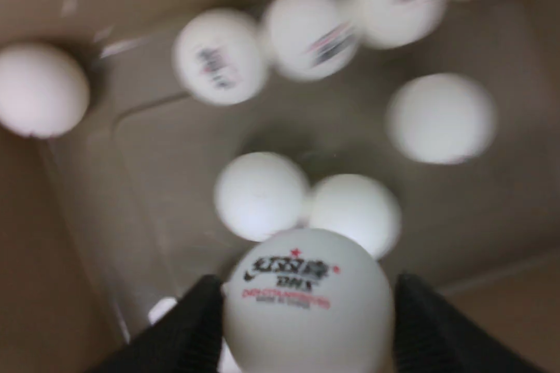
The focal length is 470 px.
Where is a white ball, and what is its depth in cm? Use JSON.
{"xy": [35, 79], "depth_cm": 17.9}
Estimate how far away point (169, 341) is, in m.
0.084
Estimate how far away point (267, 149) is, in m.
0.227
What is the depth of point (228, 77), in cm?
18.8
